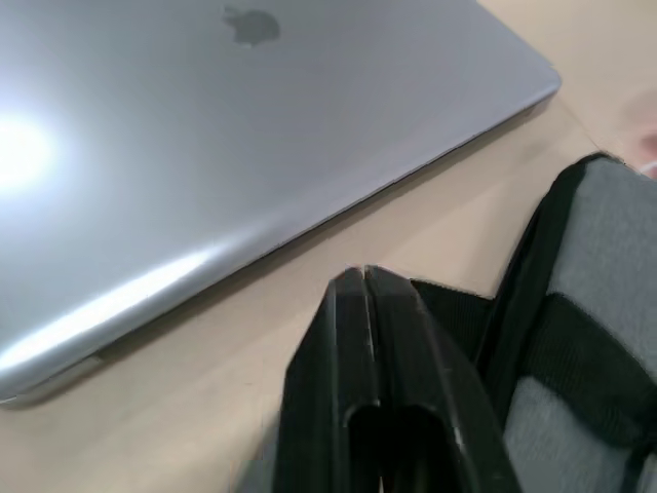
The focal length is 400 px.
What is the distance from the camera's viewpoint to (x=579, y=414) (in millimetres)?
123

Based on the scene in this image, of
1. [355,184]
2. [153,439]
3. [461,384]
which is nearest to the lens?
[461,384]

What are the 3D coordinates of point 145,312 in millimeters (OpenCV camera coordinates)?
(-58, 21, 128)

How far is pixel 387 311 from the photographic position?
0.072 meters

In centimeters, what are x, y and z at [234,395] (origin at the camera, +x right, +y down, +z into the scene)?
(-3.1, 4.9, 13.3)

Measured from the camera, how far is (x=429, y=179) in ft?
0.635

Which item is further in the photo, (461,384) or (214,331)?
(214,331)

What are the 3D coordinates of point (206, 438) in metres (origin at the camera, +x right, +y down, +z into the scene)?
(-0.038, 0.060, 0.126)

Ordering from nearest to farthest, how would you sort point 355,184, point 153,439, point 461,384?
point 461,384 → point 153,439 → point 355,184

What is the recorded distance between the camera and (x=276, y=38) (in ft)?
0.628

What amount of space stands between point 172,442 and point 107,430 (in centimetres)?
2.0

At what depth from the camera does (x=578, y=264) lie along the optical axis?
0.489ft

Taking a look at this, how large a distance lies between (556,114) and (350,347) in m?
0.238

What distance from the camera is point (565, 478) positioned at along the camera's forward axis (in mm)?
114

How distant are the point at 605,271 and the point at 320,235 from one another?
10.9cm

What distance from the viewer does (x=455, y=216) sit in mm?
187

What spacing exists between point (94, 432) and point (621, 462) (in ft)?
0.529

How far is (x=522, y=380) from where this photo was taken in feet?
0.414

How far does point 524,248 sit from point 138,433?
16.5 cm

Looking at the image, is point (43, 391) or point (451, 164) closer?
point (43, 391)

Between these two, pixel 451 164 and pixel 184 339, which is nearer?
pixel 184 339

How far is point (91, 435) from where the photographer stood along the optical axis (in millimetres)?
123

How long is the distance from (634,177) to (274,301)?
168 millimetres
